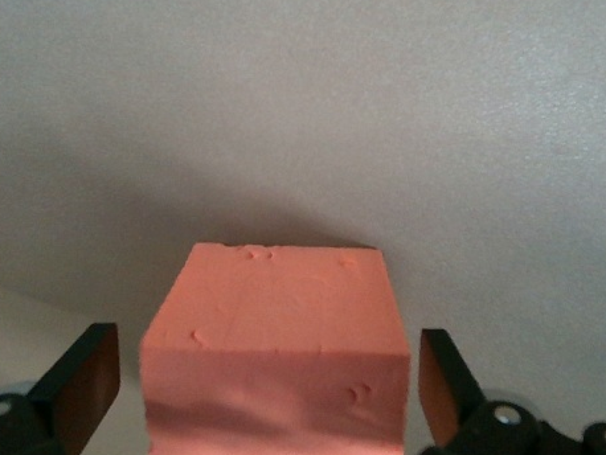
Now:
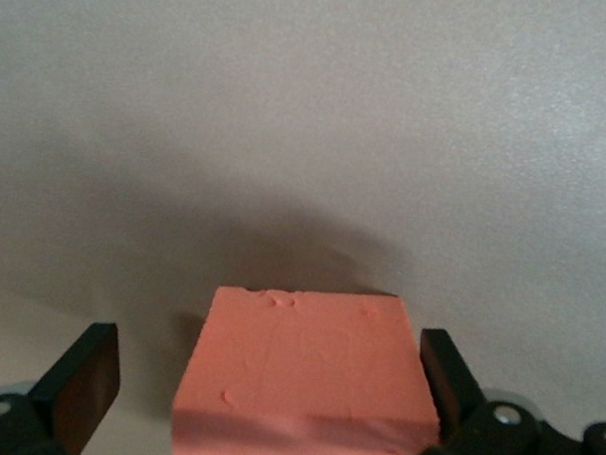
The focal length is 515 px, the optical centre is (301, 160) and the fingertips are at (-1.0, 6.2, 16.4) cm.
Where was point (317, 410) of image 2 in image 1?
[287, 346]
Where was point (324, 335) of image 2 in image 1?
[300, 282]
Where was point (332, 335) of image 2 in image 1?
[308, 282]
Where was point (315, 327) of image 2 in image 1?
[291, 276]
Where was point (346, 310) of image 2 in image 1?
[323, 261]
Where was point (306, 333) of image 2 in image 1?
[281, 281]
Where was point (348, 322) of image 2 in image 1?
[325, 271]
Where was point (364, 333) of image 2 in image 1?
[340, 280]
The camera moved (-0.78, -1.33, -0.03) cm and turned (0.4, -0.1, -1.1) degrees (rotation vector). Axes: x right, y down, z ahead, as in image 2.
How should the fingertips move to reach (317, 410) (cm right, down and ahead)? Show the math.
Match in image 1: (287, 346)
Lens distortion: small
Without the rotation = (287, 346) rotated by (-0.4, 0.1, 1.1) degrees = (284, 350)
Disparity in y = 350 - 410 = -60 px
Pixels from centre = 350 - 160 = 190 px
Depth = (focal length * move down - pixels from centre * move ahead) / disparity = (515 * (-1.33) - 190 * (-0.03)) / (-60) = (-684.95 - (-5.7)) / (-60) = -679.25 / (-60) = 11.3 cm
Right of the camera = (x - centre x) * depth / focal length = (317 - 301) * 11.3 / 515 = 0.4 cm
Down from the camera = (y - centre y) * depth / focal length = (410 - 160) * 11.3 / 515 = 5.5 cm
Offset = (right, down, depth) - fingertips = (0.4, 5.5, 11.3) - (-1.0, 6.2, 16.4) = (1.4, -0.7, -5.1) cm
Between the fingers? no
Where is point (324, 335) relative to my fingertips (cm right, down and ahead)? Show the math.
Match in image 1: (300, 282)
Lens distortion: small
Without the rotation = (300, 282) rotated by (-0.4, 0.1, 1.1) degrees = (299, 286)
Disparity in y = 286 - 335 = -49 px
Pixels from centre = 286 - 160 = 126 px
Depth = (focal length * move down - pixels from centre * move ahead) / disparity = (515 * (-1.33) - 126 * (-0.03)) / (-49) = (-684.95 - (-3.78)) / (-49) = -681.17 / (-49) = 13.9 cm
Right of the camera = (x - centre x) * depth / focal length = (324 - 301) * 13.9 / 515 = 0.6 cm
Down from the camera = (y - centre y) * depth / focal length = (335 - 160) * 13.9 / 515 = 4.7 cm
Offset = (right, down, depth) - fingertips = (0.6, 4.7, 13.9) - (-1.0, 6.2, 16.4) = (1.6, -1.5, -2.5) cm
Between the fingers? maybe
